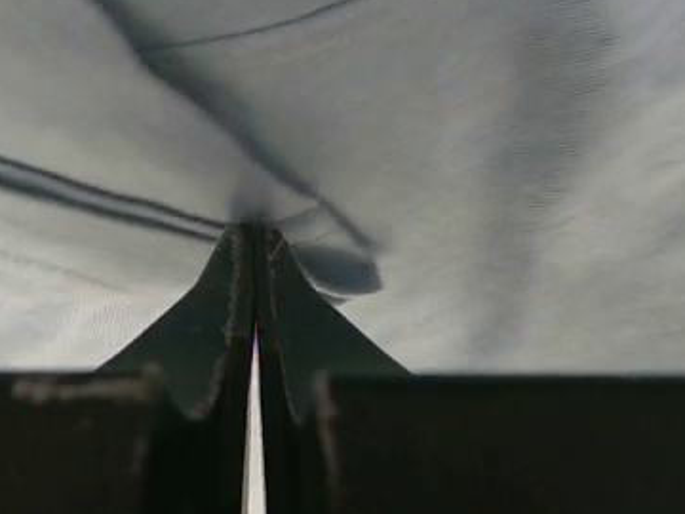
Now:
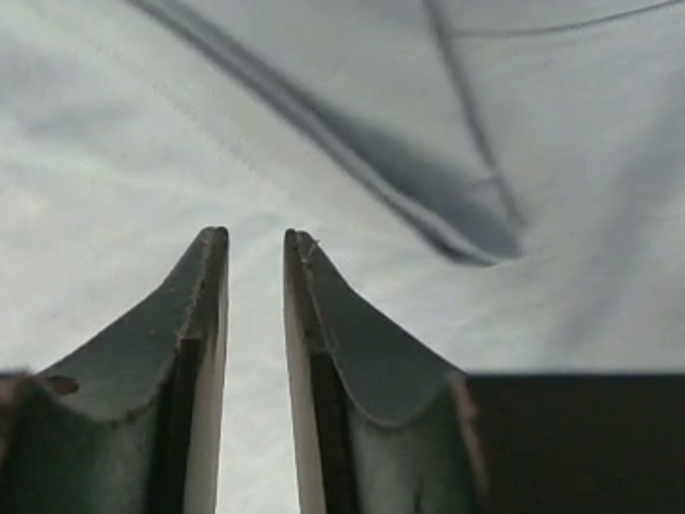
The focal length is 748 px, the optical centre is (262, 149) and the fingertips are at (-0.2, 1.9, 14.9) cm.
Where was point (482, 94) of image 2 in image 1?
[255, 113]
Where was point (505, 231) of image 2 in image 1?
[357, 259]
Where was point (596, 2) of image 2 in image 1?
out of view
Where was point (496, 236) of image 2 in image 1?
[347, 268]
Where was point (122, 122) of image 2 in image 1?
out of view
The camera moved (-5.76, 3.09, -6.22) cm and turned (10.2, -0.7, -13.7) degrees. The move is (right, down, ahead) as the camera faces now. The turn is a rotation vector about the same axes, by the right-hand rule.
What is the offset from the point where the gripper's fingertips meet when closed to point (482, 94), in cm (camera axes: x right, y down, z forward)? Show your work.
Match in image 1: (255, 113)
Lens distortion: small
Corrected for the turn = (255, 113) rotated by (-10.2, 0.7, 13.7) degrees = (257, 246)
Disparity in x = 257 - 482 = -225 px
Pixels from centre = 257 - 262 = -5 px
Depth = (focal length * move right - pixels from centre * move ahead) / disparity = (748 * (-5.76) - (-5) * (-6.22)) / (-225) = (-4308.48 - 31.1) / (-225) = -4339.58 / (-225) = 19.3 cm
Right of the camera = (x - centre x) * depth / focal length = (482 - 262) * 19.3 / 748 = 5.7 cm
Down from the camera = (y - centre y) * depth / focal length = (94 - 149) * 19.3 / 748 = -1.4 cm
Offset = (right, down, depth) - fingertips = (5.7, -1.4, 19.3) - (-0.2, 1.9, 14.9) = (5.9, -3.3, 4.4) cm
Between the fingers? no
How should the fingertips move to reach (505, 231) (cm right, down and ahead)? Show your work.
Match in image 1: (357, 259)
Lens distortion: small
Corrected for the turn = (357, 259) rotated by (-10.2, 0.7, 13.7) degrees = (324, 421)
Disparity in y = 421 - 231 = 190 px
Pixels from centre = 421 - 149 = 272 px
Depth = (focal length * move down - pixels from centre * move ahead) / disparity = (748 * 3.09 - 272 * (-6.22)) / 190 = (2311.32 - (-1691.84)) / 190 = 4003.16 / 190 = 21.1 cm
Right of the camera = (x - centre x) * depth / focal length = (505 - 262) * 21.1 / 748 = 6.9 cm
Down from the camera = (y - centre y) * depth / focal length = (231 - 149) * 21.1 / 748 = 2.3 cm
Offset = (right, down, depth) - fingertips = (6.9, 2.3, 21.1) - (-0.2, 1.9, 14.9) = (7.1, 0.4, 6.2) cm
Between the fingers? no
